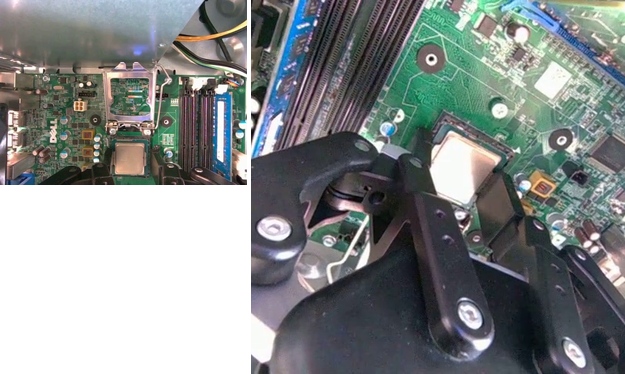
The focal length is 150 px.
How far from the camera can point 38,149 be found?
158mm

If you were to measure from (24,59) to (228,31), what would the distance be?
178mm

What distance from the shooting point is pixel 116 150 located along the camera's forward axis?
154mm

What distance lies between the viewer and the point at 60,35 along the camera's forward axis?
0.08 metres

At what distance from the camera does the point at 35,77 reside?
0.17 meters

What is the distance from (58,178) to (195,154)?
0.424ft

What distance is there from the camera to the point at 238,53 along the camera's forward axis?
166 millimetres

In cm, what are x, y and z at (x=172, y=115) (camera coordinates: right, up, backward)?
(5.2, -2.2, -16.0)

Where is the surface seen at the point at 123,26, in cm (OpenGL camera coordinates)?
(0.0, 3.1, -6.9)

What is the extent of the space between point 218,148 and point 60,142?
0.16 metres

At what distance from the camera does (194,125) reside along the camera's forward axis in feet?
0.50

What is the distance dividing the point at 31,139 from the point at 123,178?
0.11 m

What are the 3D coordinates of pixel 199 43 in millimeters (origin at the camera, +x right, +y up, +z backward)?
(85, 58, -170)

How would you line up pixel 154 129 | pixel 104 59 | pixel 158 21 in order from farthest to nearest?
pixel 154 129 → pixel 104 59 → pixel 158 21

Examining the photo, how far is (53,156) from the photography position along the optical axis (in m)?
0.17

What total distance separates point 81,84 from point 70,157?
80 mm

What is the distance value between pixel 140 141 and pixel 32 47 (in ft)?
0.41

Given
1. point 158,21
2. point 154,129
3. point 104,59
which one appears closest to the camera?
point 158,21

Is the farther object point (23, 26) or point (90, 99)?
point (90, 99)

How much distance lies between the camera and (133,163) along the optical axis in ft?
0.50

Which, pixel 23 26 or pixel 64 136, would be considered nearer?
pixel 23 26

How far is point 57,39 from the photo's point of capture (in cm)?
8.8

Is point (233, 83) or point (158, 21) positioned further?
point (233, 83)
